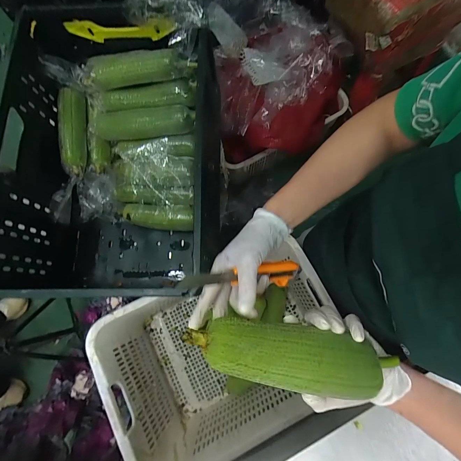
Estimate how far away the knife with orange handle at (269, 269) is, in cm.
34.5
